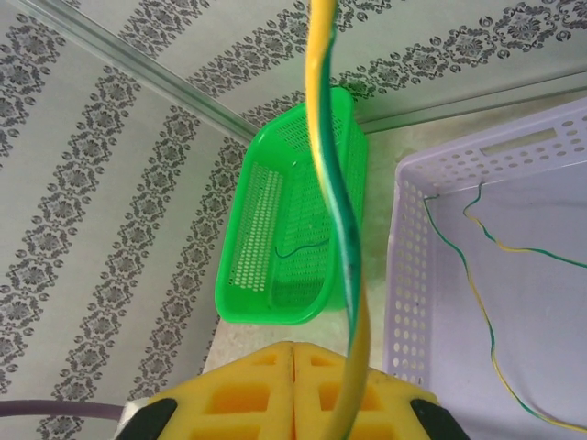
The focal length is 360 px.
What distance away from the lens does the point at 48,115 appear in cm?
60.7

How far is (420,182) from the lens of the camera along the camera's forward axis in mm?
451

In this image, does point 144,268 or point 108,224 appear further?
point 144,268

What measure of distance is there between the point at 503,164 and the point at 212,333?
0.668 m

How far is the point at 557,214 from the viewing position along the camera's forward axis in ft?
1.205

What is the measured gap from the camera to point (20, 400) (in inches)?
23.40

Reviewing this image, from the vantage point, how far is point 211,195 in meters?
0.808

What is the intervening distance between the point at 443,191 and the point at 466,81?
0.539 ft

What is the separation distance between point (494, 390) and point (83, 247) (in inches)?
26.07

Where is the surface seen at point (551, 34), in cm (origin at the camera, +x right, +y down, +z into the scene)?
(28.3, -20.8, 39.1)

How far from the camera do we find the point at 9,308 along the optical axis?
582 millimetres

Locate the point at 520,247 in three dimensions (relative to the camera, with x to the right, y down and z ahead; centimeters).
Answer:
(24.2, 2.6, 38.1)

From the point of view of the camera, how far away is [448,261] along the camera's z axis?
433mm

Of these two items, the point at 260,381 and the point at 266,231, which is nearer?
the point at 260,381

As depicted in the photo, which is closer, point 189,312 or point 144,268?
point 144,268

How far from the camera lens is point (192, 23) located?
0.551 metres

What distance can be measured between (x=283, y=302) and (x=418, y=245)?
275 millimetres
